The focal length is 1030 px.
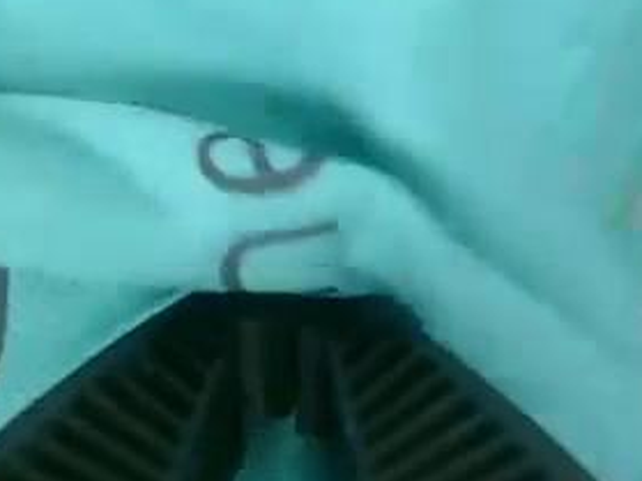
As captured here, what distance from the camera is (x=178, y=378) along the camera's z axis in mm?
109

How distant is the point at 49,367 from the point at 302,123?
0.041 m

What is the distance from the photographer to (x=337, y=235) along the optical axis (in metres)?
0.121

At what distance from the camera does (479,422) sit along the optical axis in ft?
0.329

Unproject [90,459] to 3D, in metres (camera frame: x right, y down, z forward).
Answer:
(-0.020, 0.019, 0.096)

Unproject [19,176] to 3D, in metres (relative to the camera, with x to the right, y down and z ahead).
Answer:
(-0.034, -0.007, 0.118)

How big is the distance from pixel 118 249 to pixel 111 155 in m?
0.011

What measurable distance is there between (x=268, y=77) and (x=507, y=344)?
4.3 cm

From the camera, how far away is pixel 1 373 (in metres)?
0.124

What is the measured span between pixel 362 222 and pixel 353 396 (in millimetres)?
23

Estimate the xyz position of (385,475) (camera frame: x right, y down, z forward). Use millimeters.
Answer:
(6, 21, 96)

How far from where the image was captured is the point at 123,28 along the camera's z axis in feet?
0.405

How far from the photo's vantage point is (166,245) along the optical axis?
120mm

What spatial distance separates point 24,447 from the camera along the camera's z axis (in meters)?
0.094

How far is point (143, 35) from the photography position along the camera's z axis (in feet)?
0.407

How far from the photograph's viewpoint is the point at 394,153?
126 millimetres

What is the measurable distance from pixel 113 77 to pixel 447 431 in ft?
0.190
